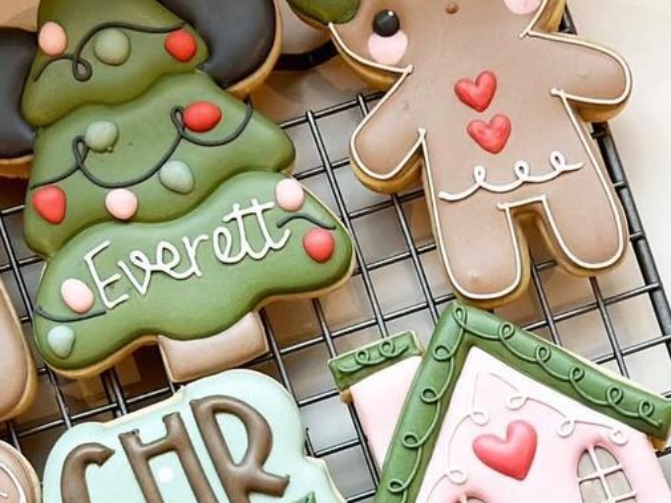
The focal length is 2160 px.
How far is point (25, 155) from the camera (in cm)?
49.6
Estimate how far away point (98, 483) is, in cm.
48.4
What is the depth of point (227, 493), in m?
0.483
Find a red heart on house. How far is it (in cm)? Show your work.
Location: (509, 450)
Edges: (476, 455), (536, 445)
Span in pixels = √((536 − 476)² + (455 − 445)²) = 61 px
Actual span ≈ 1.4 cm
Distance from the camera = focal length × actual span ÷ span in pixels = 2160 × 1.4 ÷ 61 = 49.6 cm
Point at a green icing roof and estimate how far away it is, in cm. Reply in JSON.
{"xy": [444, 384], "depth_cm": 48.3}
